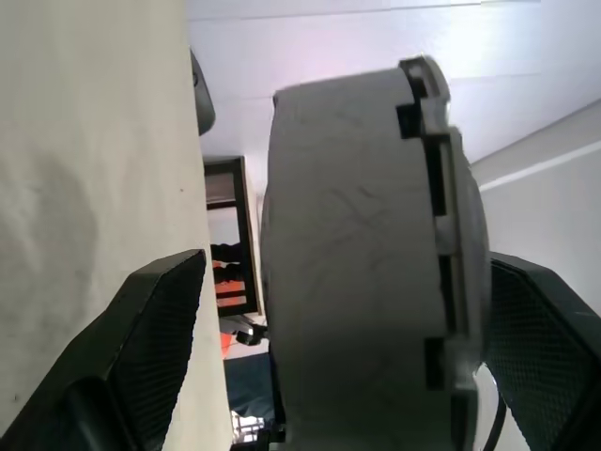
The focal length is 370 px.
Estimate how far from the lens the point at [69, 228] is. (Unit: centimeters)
16.1 cm

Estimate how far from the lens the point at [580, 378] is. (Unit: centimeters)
6.0 cm

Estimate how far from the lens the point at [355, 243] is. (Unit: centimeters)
6.8 cm

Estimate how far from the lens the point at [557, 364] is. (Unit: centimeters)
6.4 cm

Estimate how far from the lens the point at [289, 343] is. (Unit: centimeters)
6.7 cm

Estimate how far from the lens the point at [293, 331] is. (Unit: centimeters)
6.7 cm

